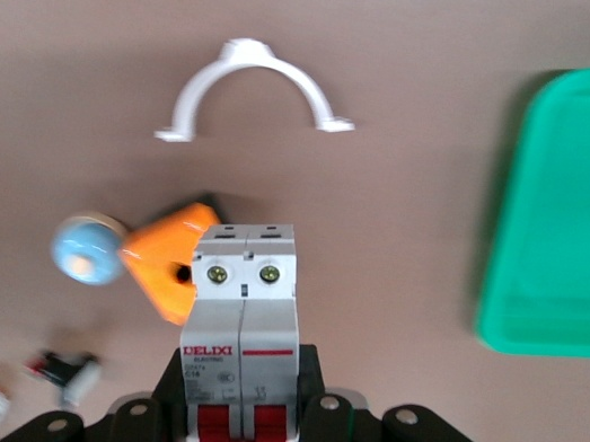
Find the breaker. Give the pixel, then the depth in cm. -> (244, 326), 13.7 centimetres
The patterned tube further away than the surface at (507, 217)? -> I can't spot any patterned tube.
